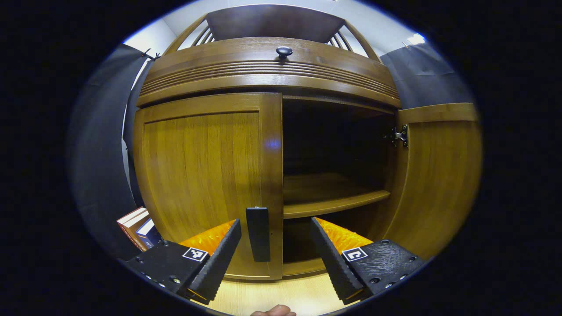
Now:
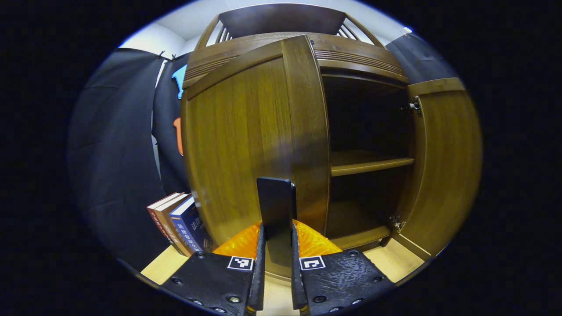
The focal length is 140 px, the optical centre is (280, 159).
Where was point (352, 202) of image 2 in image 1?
hidden
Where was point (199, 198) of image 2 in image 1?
[158, 225]
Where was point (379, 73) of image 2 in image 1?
[365, 95]
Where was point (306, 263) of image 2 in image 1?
on the gripper
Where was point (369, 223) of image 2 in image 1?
hidden
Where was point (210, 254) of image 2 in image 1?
on the gripper
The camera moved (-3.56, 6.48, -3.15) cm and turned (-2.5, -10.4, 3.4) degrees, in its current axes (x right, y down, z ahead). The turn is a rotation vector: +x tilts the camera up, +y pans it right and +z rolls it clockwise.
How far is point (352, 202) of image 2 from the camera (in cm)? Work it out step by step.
Same point in image 1: hidden, so can't triangulate
Estimated depth ≈ 55.3 cm
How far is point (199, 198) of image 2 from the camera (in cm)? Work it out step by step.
Same point in image 1: (158, 225)
Lens distortion: too large to triangulate
Estimated depth ≈ 24.9 cm
